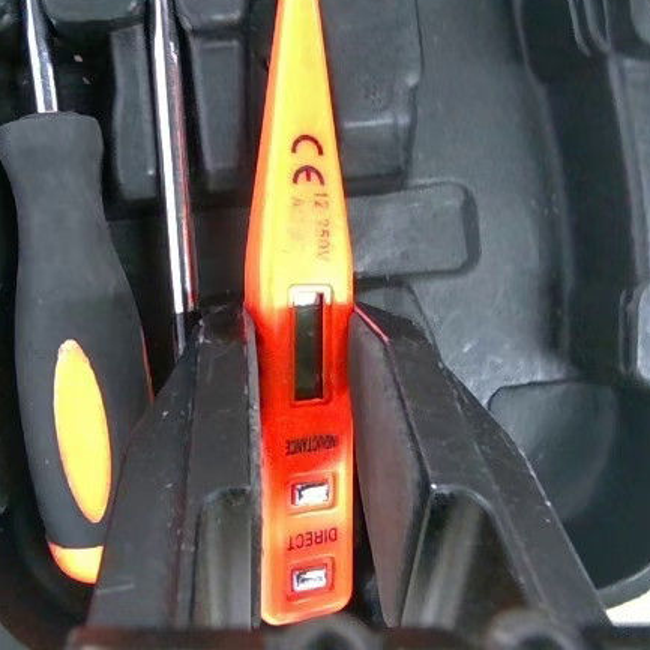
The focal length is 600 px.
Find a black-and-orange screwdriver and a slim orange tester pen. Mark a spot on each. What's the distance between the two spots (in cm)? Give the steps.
Black-and-orange screwdriver: pixel (71, 380), depth ≈ 10.0 cm
Slim orange tester pen: pixel (297, 306), depth ≈ 9.2 cm
Gap across the image ≈ 4.0 cm
Depth gap = 10.0 - 9.2 = 0.8 cm
Total distance = √(gap across the image² + depth gap²) = √(4.0² + 0.8²) = 4.1 cm
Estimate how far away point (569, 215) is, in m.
0.12
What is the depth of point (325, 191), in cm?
9.4
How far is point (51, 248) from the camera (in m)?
0.10
